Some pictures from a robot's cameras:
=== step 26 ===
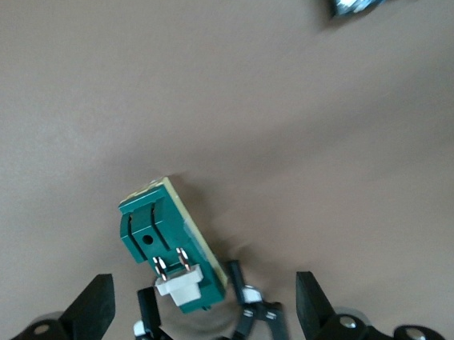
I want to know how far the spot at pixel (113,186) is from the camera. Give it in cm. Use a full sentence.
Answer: Measured from the camera, the spot at pixel (113,186) is 27.7 centimetres away.
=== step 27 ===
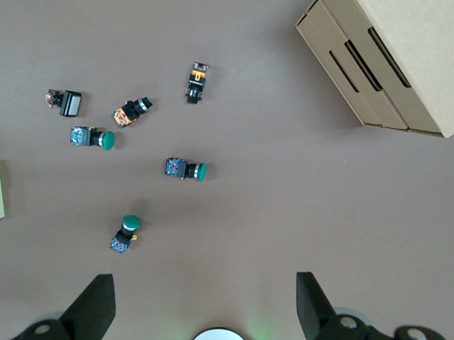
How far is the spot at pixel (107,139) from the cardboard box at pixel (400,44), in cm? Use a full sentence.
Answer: The direct distance between the spot at pixel (107,139) and the cardboard box at pixel (400,44) works out to 51.7 centimetres.
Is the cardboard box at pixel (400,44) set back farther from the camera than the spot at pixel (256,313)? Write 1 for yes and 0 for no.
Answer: 0
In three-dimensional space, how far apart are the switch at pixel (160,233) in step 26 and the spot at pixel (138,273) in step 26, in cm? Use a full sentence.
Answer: The vector from the switch at pixel (160,233) in step 26 to the spot at pixel (138,273) in step 26 has a length of 9.1 centimetres.
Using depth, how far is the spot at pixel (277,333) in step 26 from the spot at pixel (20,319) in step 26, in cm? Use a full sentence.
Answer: The distance from the spot at pixel (277,333) in step 26 to the spot at pixel (20,319) in step 26 is 27.7 centimetres.
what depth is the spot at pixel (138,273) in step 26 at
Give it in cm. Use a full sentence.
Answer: From the look of it, the spot at pixel (138,273) in step 26 is 30.6 centimetres from the camera.
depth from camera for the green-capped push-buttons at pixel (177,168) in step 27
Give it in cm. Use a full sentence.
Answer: The green-capped push-buttons at pixel (177,168) in step 27 lies at roughly 61.9 centimetres from the camera.
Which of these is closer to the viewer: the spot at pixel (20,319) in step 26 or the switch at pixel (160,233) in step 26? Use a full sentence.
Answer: Of the spot at pixel (20,319) in step 26 and the switch at pixel (160,233) in step 26, the lower depth value goes to the switch at pixel (160,233) in step 26.
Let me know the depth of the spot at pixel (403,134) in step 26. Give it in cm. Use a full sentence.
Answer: The camera is separated from the spot at pixel (403,134) in step 26 by 24.9 centimetres.
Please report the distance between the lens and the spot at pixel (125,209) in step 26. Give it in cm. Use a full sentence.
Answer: The scene depth at the spot at pixel (125,209) in step 26 is 25.7 centimetres.
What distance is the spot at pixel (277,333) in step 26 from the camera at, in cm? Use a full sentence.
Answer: From where the picture was taken, the spot at pixel (277,333) in step 26 is about 25.6 centimetres away.
